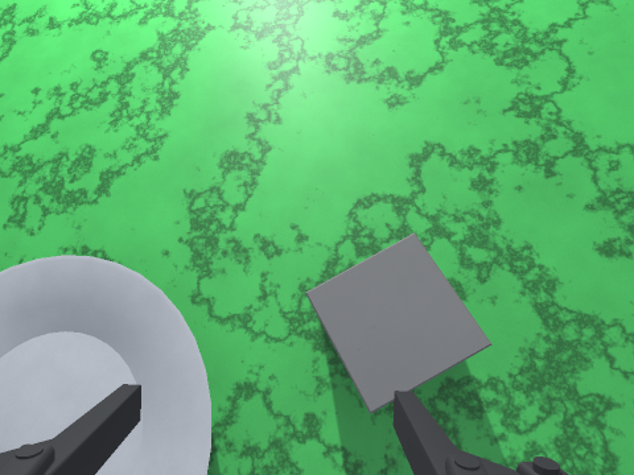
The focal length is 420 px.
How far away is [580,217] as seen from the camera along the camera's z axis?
0.24 m

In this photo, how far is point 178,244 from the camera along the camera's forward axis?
0.874 feet

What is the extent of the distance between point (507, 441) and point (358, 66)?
245 mm

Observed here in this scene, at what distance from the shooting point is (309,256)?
0.25 metres

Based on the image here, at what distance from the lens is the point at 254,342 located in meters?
0.24

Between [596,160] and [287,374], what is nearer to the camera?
[287,374]

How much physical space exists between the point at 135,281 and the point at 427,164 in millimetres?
189

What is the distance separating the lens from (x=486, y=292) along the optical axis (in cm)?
23.4

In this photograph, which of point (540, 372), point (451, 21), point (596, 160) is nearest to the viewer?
point (540, 372)

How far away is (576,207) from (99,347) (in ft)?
0.94

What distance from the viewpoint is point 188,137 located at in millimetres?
295

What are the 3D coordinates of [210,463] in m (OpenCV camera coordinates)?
(-0.055, 0.118, 0.219)

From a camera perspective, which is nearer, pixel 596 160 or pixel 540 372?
pixel 540 372

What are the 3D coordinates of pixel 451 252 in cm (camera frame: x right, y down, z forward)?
(7.6, 0.9, 24.4)

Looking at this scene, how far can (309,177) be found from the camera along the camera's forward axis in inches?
10.72

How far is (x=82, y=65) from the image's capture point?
33.4cm

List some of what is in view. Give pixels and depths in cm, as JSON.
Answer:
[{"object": "plate", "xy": [52, 368], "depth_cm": 24.3}, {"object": "cube", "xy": [395, 322], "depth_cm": 17.9}]

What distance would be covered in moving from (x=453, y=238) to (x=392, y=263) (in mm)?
75
